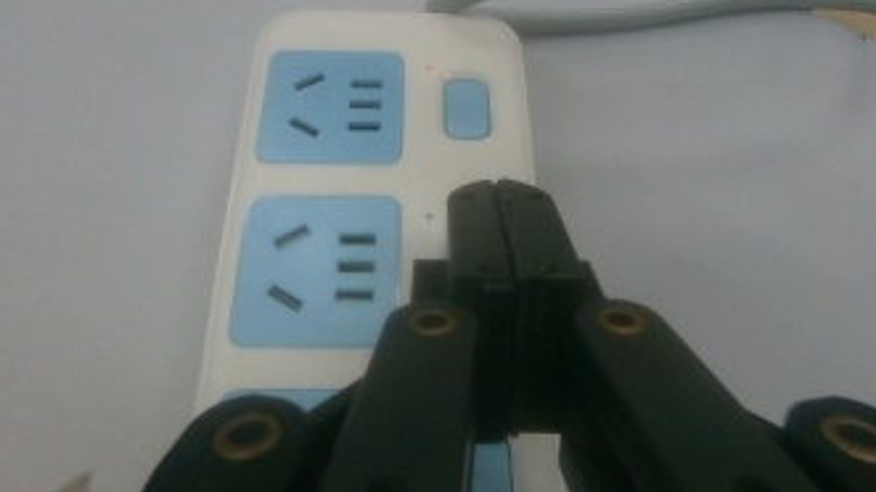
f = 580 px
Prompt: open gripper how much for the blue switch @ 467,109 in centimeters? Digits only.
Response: 1.1

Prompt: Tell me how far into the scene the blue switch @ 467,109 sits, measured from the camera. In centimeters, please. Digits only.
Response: 14.4

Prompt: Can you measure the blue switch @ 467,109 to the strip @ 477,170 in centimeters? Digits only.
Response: 1.7

